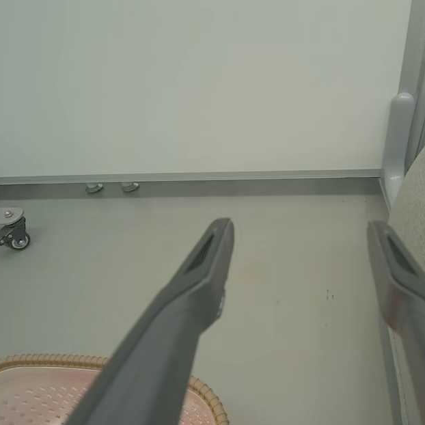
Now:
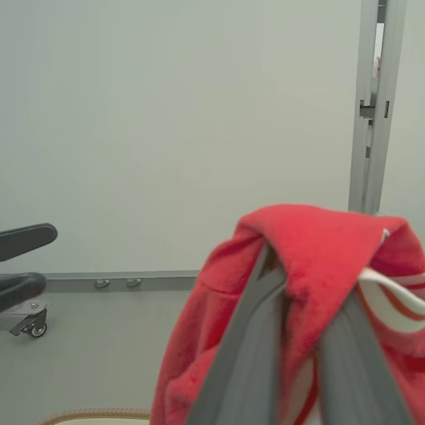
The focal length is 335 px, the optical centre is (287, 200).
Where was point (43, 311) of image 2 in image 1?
[20, 221]
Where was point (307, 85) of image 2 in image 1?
out of view
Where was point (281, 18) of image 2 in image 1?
out of view
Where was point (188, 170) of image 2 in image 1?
[175, 31]
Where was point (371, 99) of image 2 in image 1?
out of view
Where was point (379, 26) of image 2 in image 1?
out of view
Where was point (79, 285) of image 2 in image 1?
[68, 190]
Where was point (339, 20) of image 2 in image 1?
out of view
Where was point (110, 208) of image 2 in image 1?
[80, 92]
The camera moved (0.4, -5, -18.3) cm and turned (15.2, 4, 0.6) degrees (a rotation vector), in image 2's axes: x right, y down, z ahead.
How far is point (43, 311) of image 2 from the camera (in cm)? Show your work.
In image 1: (20, 221)
Lens distortion: too large to triangulate
Depth ~ 72.4 cm
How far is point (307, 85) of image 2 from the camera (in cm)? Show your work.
In image 1: out of view, so can't triangulate
Depth ~ 65.5 cm
